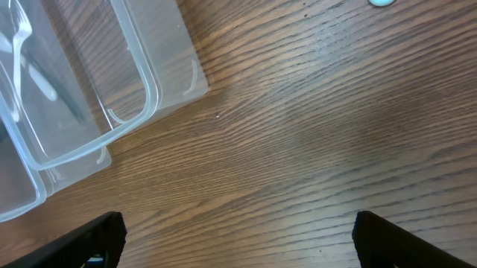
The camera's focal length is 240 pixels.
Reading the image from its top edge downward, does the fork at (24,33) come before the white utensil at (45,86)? Yes.
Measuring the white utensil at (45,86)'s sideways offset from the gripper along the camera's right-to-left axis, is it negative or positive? Positive.
